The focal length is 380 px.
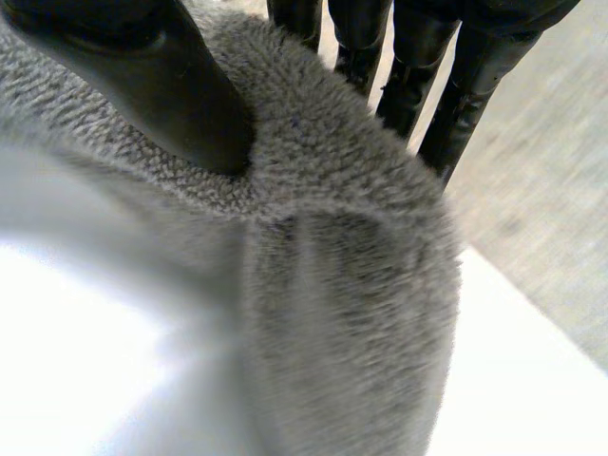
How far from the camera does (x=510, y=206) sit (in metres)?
0.570

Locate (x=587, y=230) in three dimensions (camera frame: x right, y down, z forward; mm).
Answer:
(399, 8, 515)

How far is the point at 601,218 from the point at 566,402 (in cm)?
24.9

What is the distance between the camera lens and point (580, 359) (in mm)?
520

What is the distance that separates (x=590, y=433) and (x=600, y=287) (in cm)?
20.3

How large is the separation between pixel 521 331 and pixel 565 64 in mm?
365

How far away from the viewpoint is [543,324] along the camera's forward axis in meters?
0.541

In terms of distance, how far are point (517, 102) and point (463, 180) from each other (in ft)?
0.443

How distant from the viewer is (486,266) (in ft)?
1.926

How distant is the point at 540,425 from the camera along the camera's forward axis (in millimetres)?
382

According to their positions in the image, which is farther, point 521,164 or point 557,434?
point 521,164

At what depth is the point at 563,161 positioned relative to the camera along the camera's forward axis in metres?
0.520

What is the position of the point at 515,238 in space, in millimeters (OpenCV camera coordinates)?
(330, 22, 572)

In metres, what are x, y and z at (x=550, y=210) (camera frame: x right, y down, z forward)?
(0.363, -0.021, 0.538)

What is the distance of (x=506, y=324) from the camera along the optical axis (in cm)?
48.8

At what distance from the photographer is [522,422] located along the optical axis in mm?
371

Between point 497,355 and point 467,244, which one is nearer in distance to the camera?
point 497,355

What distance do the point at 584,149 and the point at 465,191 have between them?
0.164 meters

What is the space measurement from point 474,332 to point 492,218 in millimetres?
226

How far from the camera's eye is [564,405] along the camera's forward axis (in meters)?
0.424

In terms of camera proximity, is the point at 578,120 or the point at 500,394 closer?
the point at 500,394
